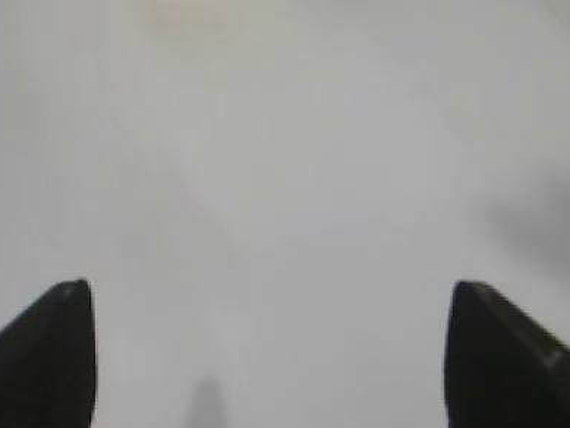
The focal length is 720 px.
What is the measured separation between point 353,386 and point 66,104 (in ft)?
0.634

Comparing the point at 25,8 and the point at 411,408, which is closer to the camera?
the point at 411,408

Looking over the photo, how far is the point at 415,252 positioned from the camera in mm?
307

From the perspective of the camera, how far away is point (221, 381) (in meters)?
0.281

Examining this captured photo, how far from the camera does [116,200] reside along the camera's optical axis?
0.323m

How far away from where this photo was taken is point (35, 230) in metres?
0.316

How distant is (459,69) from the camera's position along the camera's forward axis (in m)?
0.358

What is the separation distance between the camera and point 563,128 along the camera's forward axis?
1.111ft

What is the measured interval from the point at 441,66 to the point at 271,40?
8.8 cm

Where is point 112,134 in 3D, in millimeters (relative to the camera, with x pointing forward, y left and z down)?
(343, 83, -38)

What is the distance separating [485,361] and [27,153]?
282 mm

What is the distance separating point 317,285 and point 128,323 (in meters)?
0.078

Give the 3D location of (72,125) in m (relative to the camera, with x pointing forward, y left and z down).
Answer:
(0.346, 0.104, -0.043)

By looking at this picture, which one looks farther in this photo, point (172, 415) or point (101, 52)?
point (101, 52)

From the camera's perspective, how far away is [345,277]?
30.2cm

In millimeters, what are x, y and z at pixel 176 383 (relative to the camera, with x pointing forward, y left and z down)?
(281, 41, 64)

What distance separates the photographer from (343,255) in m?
0.307

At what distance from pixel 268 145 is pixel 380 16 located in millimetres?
103

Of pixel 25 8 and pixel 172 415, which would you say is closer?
pixel 172 415

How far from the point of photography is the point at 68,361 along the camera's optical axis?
104 millimetres
